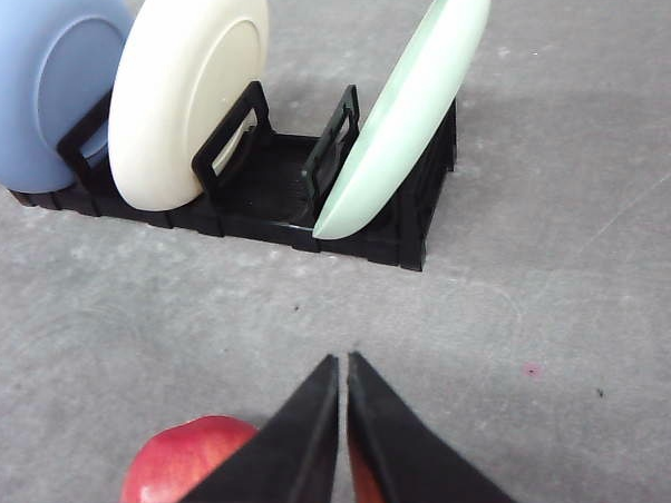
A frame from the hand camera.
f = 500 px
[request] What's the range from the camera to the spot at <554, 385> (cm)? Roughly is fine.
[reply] 29 centimetres or so.
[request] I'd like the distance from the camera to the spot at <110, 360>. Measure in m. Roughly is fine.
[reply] Maybe 0.35 metres.
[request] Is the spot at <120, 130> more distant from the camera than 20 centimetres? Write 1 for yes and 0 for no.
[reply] 1
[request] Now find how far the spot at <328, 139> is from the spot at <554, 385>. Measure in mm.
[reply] My estimate is 216 millimetres.
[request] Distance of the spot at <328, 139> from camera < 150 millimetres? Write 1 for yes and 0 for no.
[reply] 0
